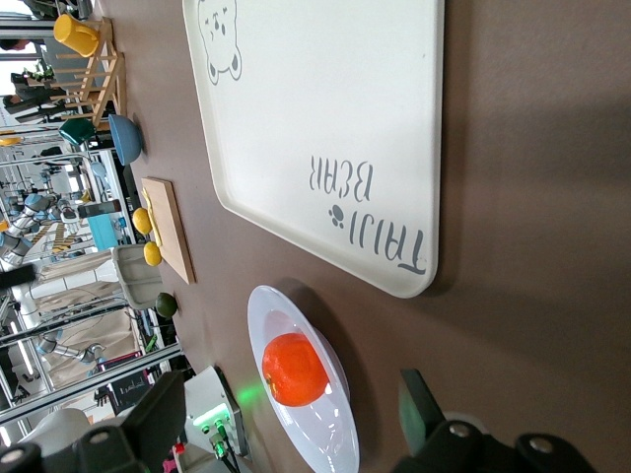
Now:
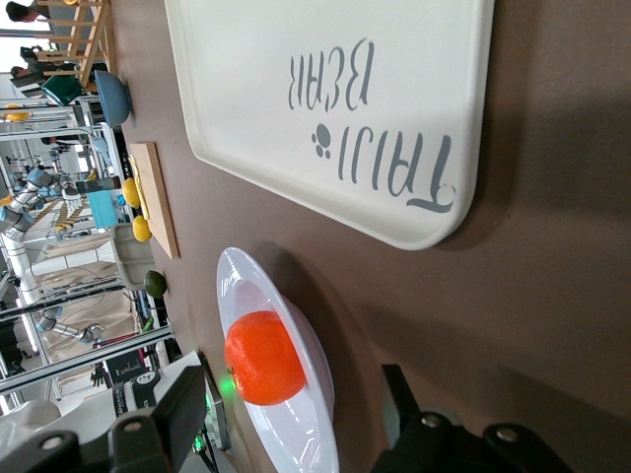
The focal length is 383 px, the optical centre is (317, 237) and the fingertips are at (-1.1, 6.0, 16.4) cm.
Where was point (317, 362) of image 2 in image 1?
[338, 371]
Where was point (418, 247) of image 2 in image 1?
[407, 296]
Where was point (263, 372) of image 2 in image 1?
[295, 381]
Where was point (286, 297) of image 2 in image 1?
[310, 322]
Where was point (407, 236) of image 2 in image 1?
[399, 288]
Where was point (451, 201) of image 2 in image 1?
[425, 268]
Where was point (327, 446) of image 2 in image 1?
[350, 438]
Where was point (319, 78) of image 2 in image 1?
[334, 175]
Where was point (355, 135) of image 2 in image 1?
[361, 217]
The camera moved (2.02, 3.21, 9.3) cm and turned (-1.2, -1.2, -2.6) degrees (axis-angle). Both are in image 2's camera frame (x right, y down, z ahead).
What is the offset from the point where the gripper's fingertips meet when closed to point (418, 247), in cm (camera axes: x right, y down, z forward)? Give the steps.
In image 1: (407, 296)
Lens distortion: small
Corrected for the turn = (407, 296) rotated by (1.2, 1.2, 2.6) degrees = (413, 292)
Disparity in y = 292 - 247 = 45 px
Pixels from centre = 292 - 237 = 55 px
Depth = (focal length * move down - pixels from centre * move ahead) / disparity = (383 * 3.21 - 55 * 9.3) / 45 = (1229.43 - 511.5) / 45 = 717.93 / 45 = 16.0 cm
Right of the camera = (x - centre x) * depth / focal length = (418 - 317) * 16.0 / 383 = 4.2 cm
Down from the camera = (y - centre y) * depth / focal length = (247 - 237) * 16.0 / 383 = 0.4 cm
Offset = (right, down, depth) - fingertips = (4.2, 0.4, 16.0) - (-1.1, 6.0, 16.4) = (5.3, -5.6, -0.4) cm
Between the fingers? no
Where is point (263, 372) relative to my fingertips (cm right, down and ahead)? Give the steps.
In image 1: (295, 381)
Lens distortion: small
Corrected for the turn = (295, 381) rotated by (1.2, 1.2, 2.6) degrees = (297, 371)
Disparity in x = 297 - 263 = 34 px
Pixels from centre = 297 - 317 = -20 px
Depth = (focal length * move right - pixels from centre * move ahead) / disparity = (383 * 2.02 - (-20) * 9.3) / 34 = (773.66 - (-186)) / 34 = 959.66 / 34 = 28.2 cm
Right of the camera = (x - centre x) * depth / focal length = (263 - 317) * 28.2 / 383 = -4.0 cm
Down from the camera = (y - centre y) * depth / focal length = (372 - 237) * 28.2 / 383 = 9.9 cm
Offset = (right, down, depth) - fingertips = (-4.0, 9.9, 28.2) - (-1.1, 6.0, 16.4) = (-2.9, 3.9, 11.8) cm
Between the fingers? no
